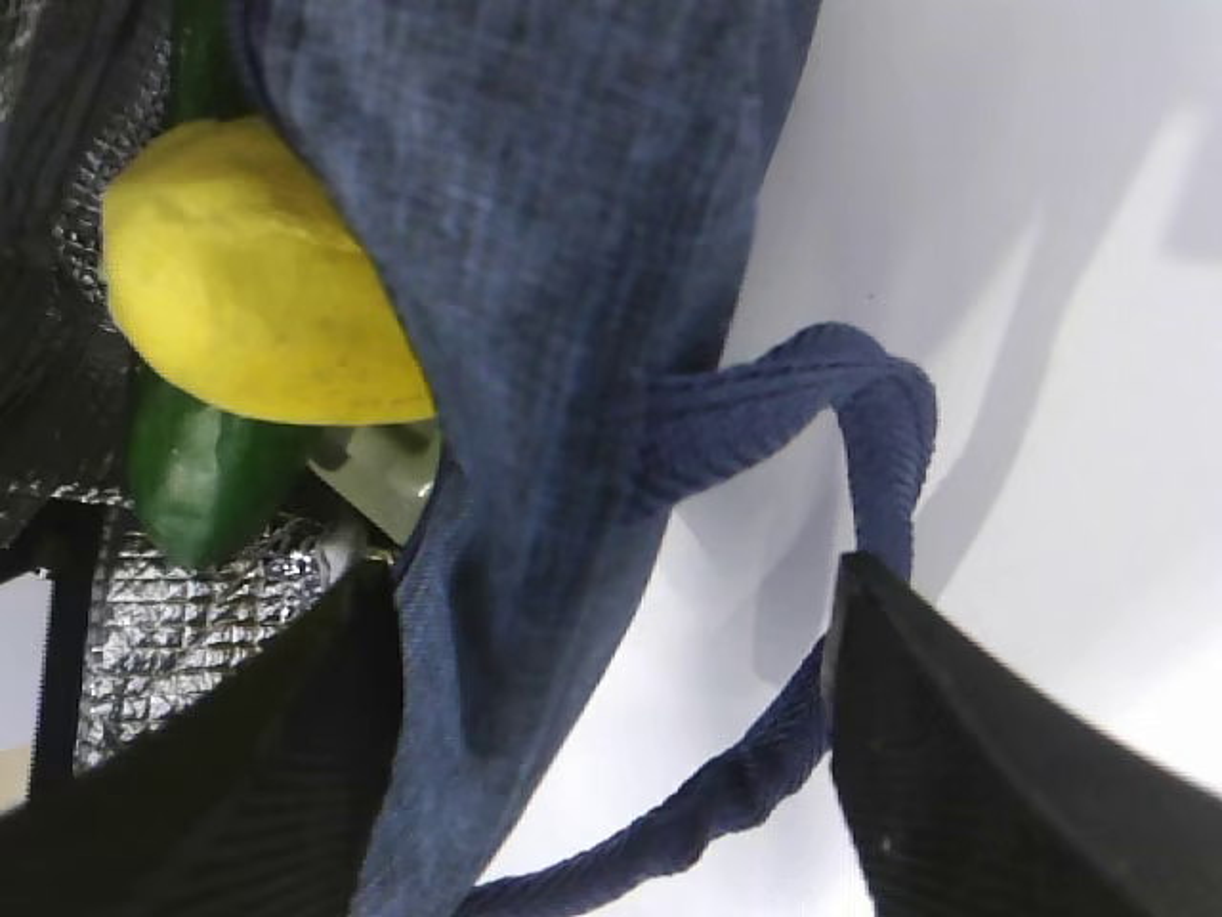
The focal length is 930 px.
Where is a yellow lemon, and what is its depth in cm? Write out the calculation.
Pixel: (249, 295)
Endpoints: (150, 145), (329, 425)
Size in pixels = √((329 - 150)² + (425 - 145)²) = 332 px
Physical size ≈ 4.8 cm
Depth = focal length × physical size / size in pixels = 930 × 4.8 / 332 = 13.4 cm
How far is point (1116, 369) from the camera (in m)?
0.184
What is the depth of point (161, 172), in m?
0.132
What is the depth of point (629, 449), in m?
0.089
